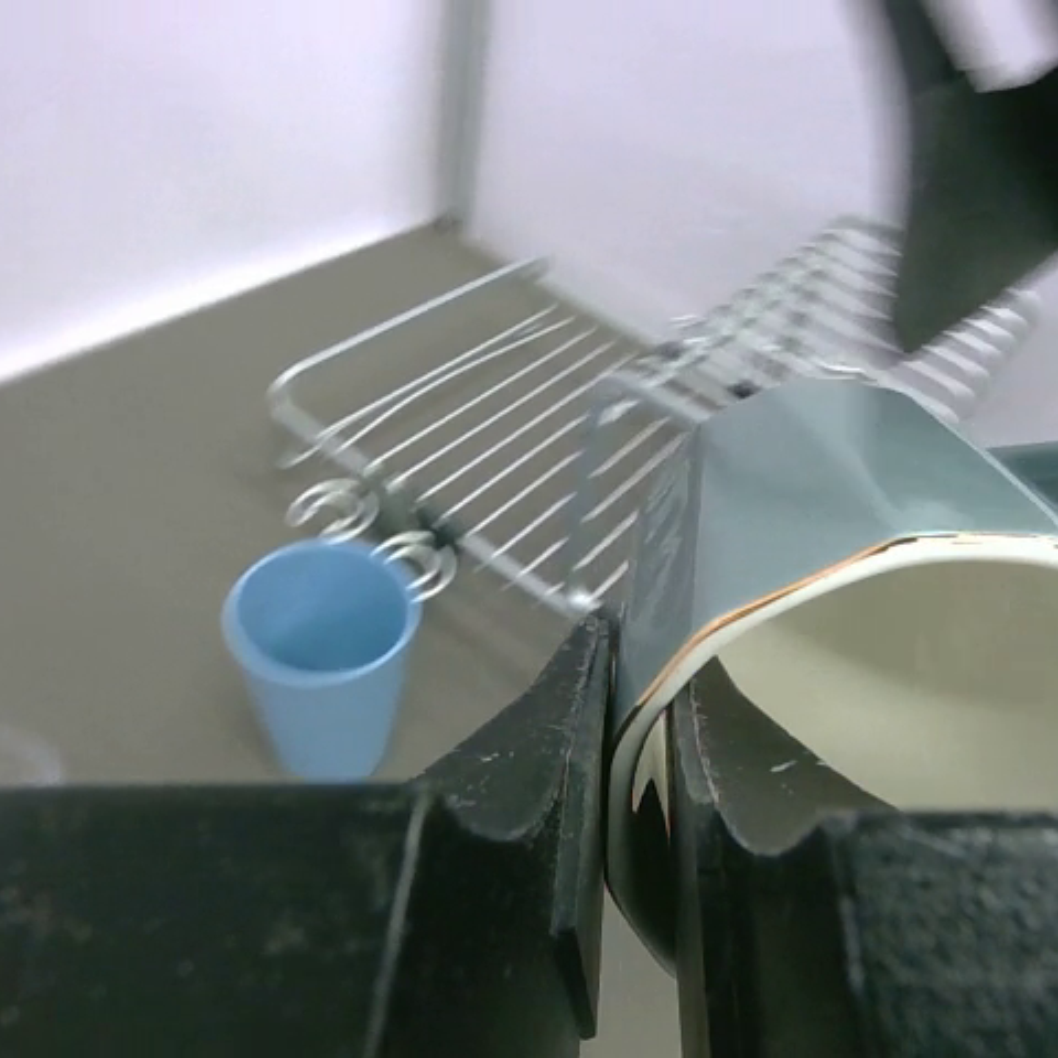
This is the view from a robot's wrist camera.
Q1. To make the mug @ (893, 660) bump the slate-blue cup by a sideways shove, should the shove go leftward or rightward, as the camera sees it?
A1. Leftward.

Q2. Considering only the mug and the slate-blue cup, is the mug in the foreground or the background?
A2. The foreground.

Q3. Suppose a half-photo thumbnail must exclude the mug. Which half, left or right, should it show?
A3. Left.

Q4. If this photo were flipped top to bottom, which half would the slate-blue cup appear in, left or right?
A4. Left.

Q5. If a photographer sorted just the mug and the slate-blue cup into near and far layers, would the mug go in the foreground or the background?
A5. The foreground.

